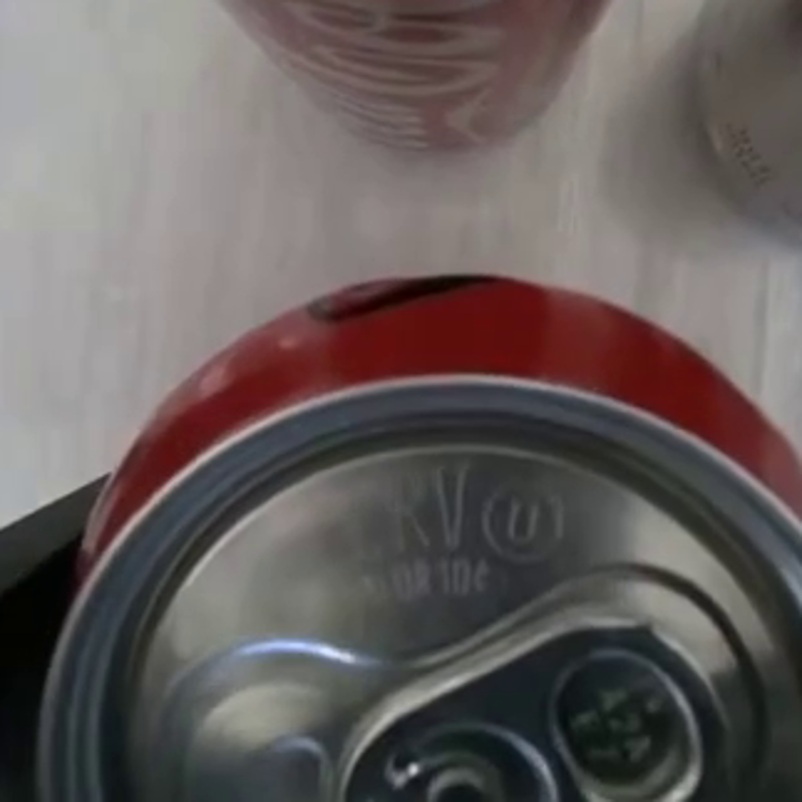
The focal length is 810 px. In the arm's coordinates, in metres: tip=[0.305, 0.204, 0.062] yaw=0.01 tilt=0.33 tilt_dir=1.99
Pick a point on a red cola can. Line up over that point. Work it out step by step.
Red cola can: at (463, 582)
Going straight down, the gripper lands at: (471, 493)
Error right in the picture: about 0.001 m
Error up in the picture: about 0.003 m
Picture right, in the arm's axes = (cos(yaw), sin(yaw)) = (cos(0.01), sin(0.01)) = (1.000, 0.010)
Picture up, in the arm's axes = (-sin(yaw), cos(yaw)) = (-0.010, 1.000)
Move = error right * picture right + error up * picture up = 0.001 * (1.000, 0.010) + 0.003 * (-0.010, 1.000) = (0.001, 0.003) m
Target = tip + move = (0.305, 0.204) + (0.001, 0.003) = (0.306, 0.207) m
Distance to move = sqrt(0.001^2 + 0.003^2) = 0.003 m
Lined up before moving (within 0.02 m)? 0.003 < 0.02, so yes
